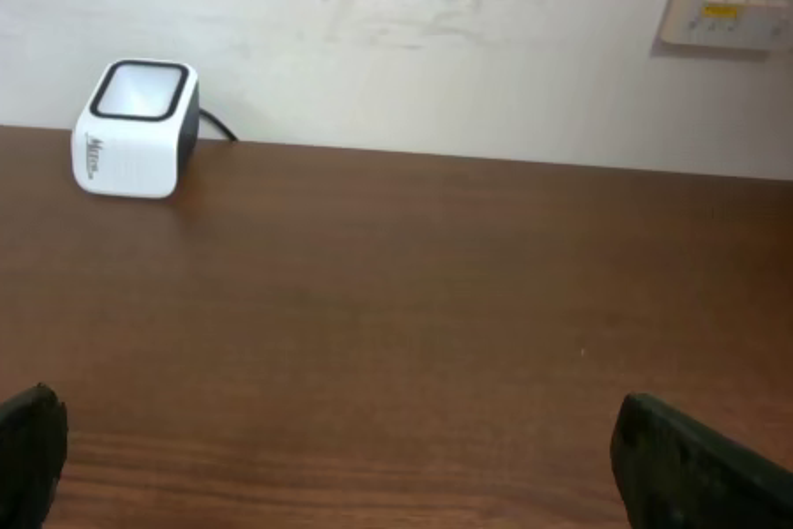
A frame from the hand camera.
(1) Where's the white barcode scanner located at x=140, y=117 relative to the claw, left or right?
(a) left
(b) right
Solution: a
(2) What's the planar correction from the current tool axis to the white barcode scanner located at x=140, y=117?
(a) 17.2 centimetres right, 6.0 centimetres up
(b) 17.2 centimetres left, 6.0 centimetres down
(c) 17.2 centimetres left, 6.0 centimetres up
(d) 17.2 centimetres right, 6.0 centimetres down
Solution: b
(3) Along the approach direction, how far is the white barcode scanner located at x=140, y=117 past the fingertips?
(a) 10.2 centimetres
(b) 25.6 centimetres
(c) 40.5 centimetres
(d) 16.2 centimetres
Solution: c
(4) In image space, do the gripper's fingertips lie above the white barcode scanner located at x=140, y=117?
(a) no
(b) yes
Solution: a
